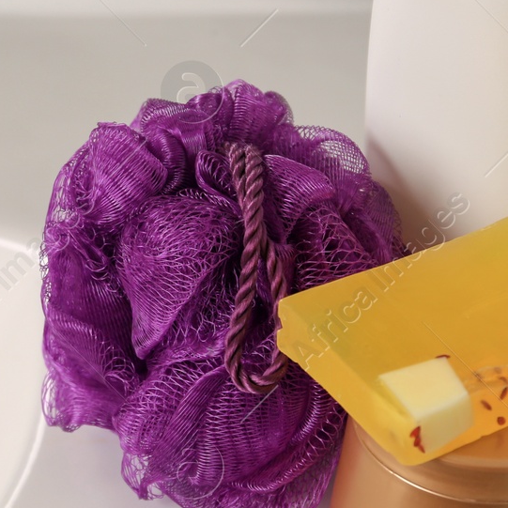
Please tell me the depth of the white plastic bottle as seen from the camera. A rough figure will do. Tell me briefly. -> The depth at the white plastic bottle is 57 cm.
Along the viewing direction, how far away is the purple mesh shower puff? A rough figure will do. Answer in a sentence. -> The purple mesh shower puff has a depth from the camera of 56 cm.
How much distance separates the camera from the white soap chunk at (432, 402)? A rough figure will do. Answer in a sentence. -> Looking through the camera, the white soap chunk at (432, 402) is about 51 cm away.
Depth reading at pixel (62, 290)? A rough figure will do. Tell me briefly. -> The camera is separated from pixel (62, 290) by 60 cm.
